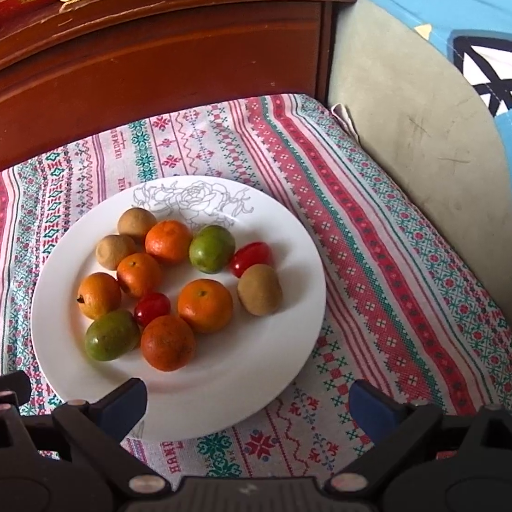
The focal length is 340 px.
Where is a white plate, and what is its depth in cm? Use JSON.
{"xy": [289, 288], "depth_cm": 22.3}
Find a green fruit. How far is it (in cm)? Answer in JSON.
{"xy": [112, 335], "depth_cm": 19.0}
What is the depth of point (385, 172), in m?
0.314
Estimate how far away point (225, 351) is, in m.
0.207
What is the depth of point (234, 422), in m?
0.178
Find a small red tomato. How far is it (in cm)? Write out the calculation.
Location: (152, 308)
Opposite edges: (134, 316), (168, 299)
Span in the image = √((168 - 134)² + (316 - 299)²) = 38 px
Actual span ≈ 2.4 cm
Distance from the camera = focal length · actual span / span in the image = 340 · 2.4 / 38 = 21.5 cm
